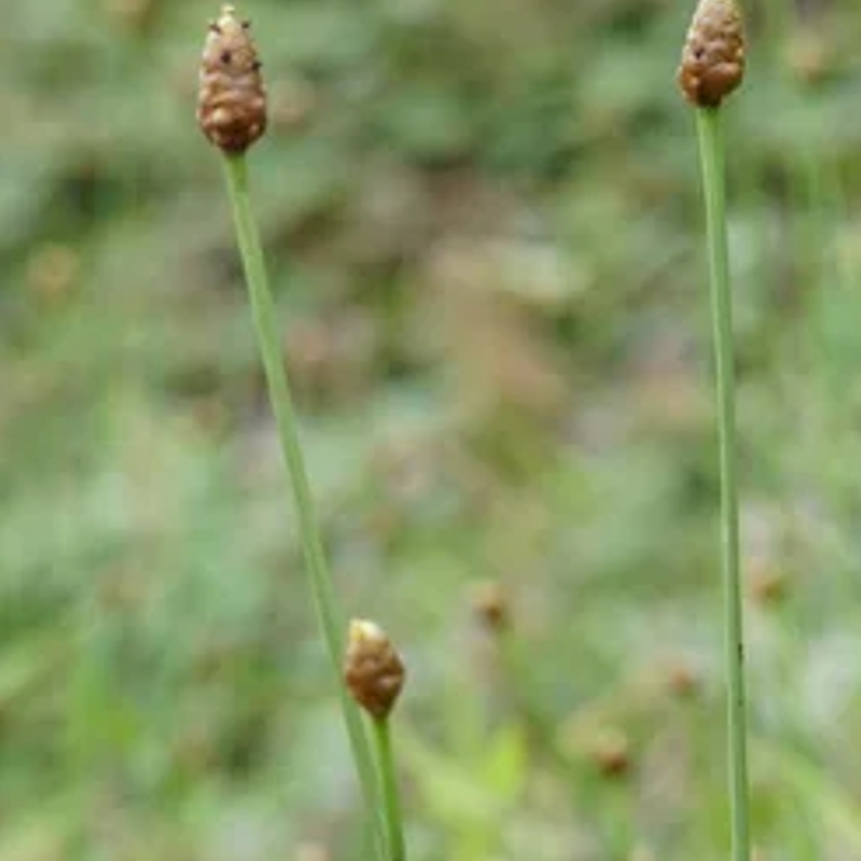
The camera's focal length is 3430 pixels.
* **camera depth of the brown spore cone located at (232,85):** 358 millimetres
